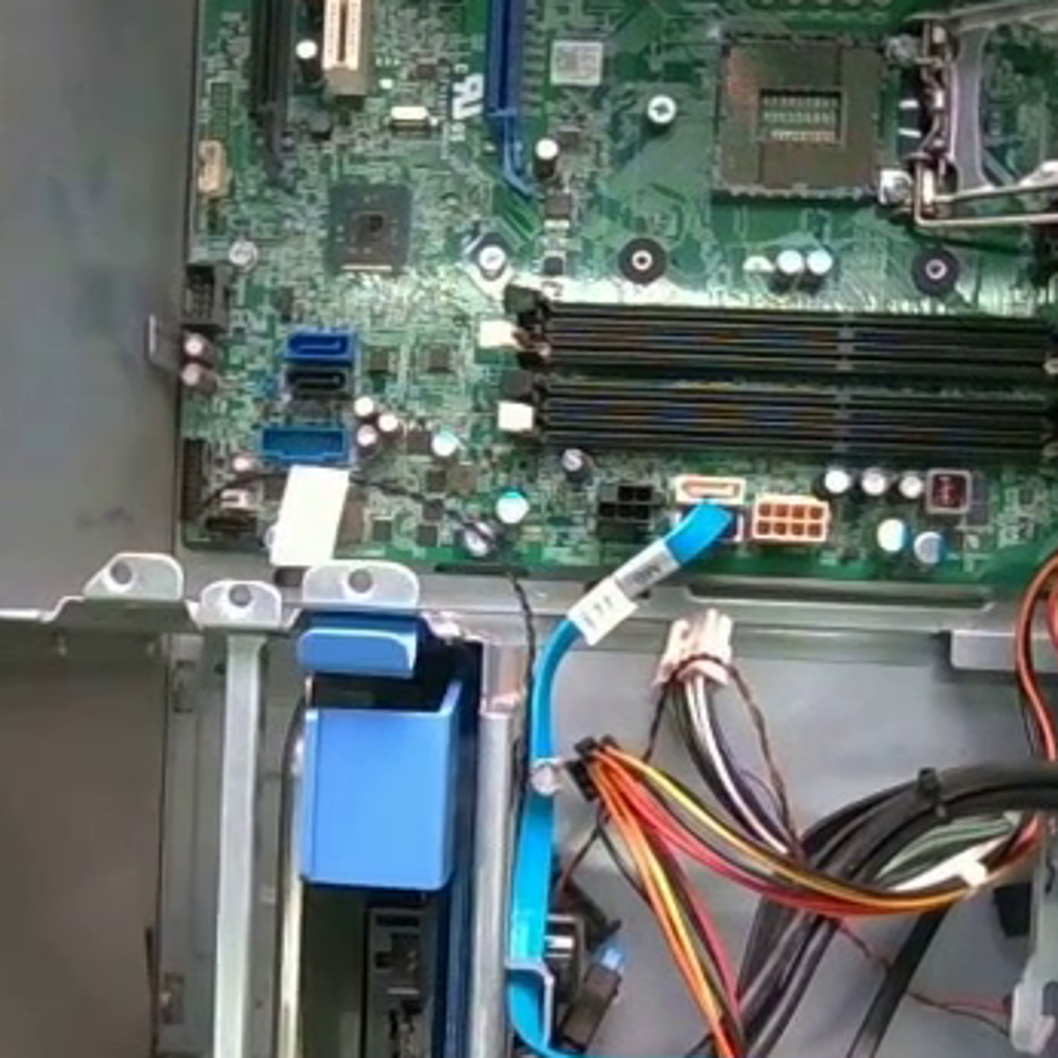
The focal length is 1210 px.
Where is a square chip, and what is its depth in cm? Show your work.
Position in the image: (799, 120)
Endpoints: (720, 117), (879, 117)
Apparent size = 879 − 720 = 159 px
Physical size ≈ 4.1 cm
Distance from the camera = focal length × physical size / apparent size = 1210 × 4.1 / 159 = 31.2 cm
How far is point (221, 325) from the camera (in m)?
0.316
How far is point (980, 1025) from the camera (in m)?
0.330
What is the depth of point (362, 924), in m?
0.186
